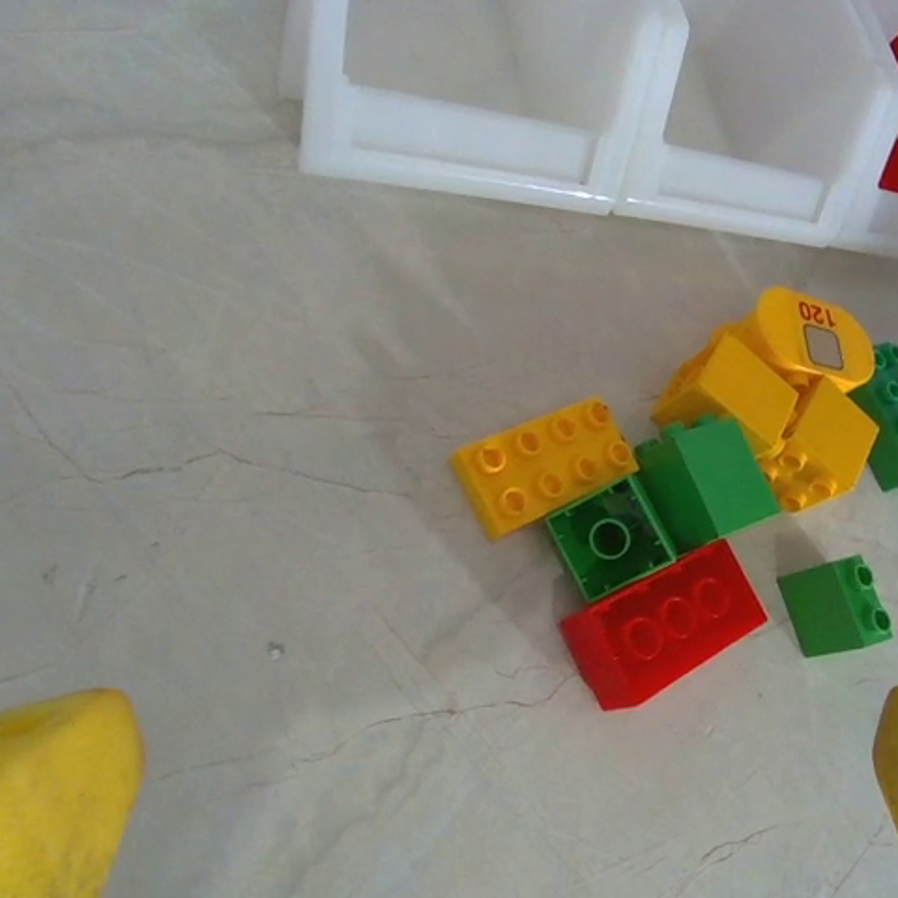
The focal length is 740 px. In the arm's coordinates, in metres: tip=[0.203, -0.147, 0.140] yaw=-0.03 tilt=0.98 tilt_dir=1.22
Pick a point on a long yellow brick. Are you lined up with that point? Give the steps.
Long yellow brick: pixel (543, 463)
Spot straight below the gripper: (307, 770)
Gap right in the image ≈ 0.066 m
Gap up in the image ≈ 0.096 m
Image right, in the arm's axes = (cos(yaw), sin(yaw)) = (cos(-0.03), sin(-0.03)) = (1.000, -0.030)
Image up, in the arm's axes = (-sin(yaw), cos(yaw)) = (0.030, 1.000)
Move = gap right × image right + gap up × image up = 0.066 × (1.000, -0.030) + 0.096 × (0.030, 1.000) = (0.069, 0.094) m
Goal = tip + move = (0.203, -0.147) + (0.069, 0.094) = (0.272, -0.053) m
Length of the move = √(0.069² + 0.094²) = 0.117 m
Lined up (within 0.02 m)? 0.117 ≥ 0.02, so no
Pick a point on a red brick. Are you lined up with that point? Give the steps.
Red brick: pixel (670, 622)
Spot straight below the gripper: (307, 770)
Gap right in the image ≈ 0.106 m
Gap up in the image ≈ 0.044 m
Image right, in the arm's axes = (cos(yaw), sin(yaw)) = (cos(-0.03), sin(-0.03)) = (1.000, -0.030)
Image up, in the arm's axes = (-sin(yaw), cos(yaw)) = (0.030, 1.000)
Move = gap right × image right + gap up × image up = 0.106 × (1.000, -0.030) + 0.044 × (0.030, 1.000) = (0.107, 0.041) m
Goal = tip + move = (0.203, -0.147) + (0.107, 0.041) = (0.310, -0.106) m
Length of the move = √(0.107² + 0.041²) = 0.115 m
Lined up (within 0.02 m)? 0.115 ≥ 0.02, so no
